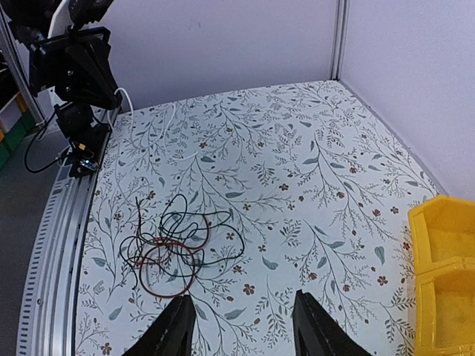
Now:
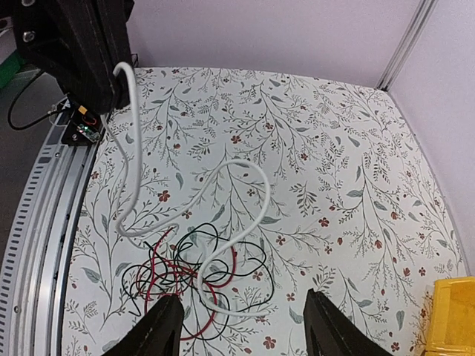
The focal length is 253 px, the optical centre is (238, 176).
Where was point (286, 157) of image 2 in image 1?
[245, 148]
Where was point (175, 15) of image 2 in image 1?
[142, 65]
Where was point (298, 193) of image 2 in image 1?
[258, 170]
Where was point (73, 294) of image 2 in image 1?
[85, 279]
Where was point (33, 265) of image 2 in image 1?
[53, 265]
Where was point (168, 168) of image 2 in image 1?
[153, 176]
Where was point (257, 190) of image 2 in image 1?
[223, 176]
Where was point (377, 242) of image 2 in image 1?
[339, 193]
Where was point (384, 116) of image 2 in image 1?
[334, 99]
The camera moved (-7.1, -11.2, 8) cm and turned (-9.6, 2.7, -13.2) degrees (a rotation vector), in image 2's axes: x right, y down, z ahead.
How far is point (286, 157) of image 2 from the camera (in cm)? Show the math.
Match in image 1: (245, 148)
Lens distortion: small
Without the rotation = (245, 148) rotated by (9.6, -2.7, 13.2) degrees = (245, 105)
Shift in y = 105 - 157 = -52 px
Pixels from centre = 105 - 176 = -71 px
Depth = (focal length · move down - pixels from centre · move ahead) / shift = (253 · (-11.2) - (-71) · 8) / (-52) = (-2833.6 - (-568)) / (-52) = -2265.6 / (-52) = 43.6 cm
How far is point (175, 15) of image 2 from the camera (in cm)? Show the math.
Match in image 1: (142, 65)
Lens distortion: too large to triangulate
Estimated depth ≈ 50.8 cm
